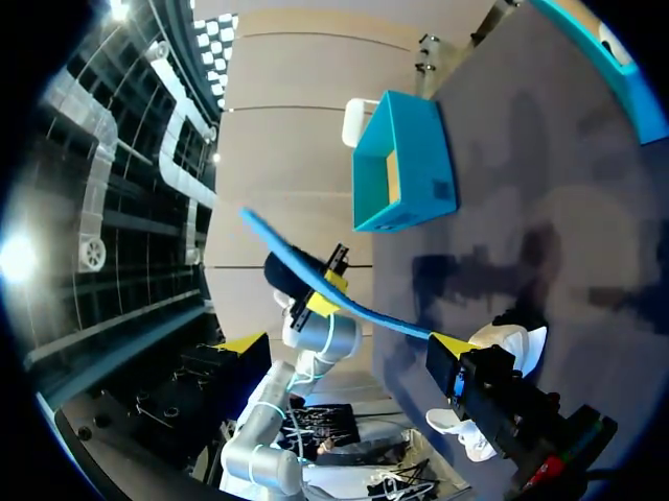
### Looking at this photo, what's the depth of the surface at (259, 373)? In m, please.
The depth is 0.09 meters.

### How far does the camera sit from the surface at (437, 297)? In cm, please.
I'd estimate 50 centimeters.

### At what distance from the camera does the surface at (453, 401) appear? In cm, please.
Maybe 8 centimeters.

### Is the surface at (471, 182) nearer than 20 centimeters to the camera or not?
No

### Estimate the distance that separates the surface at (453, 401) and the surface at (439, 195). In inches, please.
Somewhere around 16 inches.

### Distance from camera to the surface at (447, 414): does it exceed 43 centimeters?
No

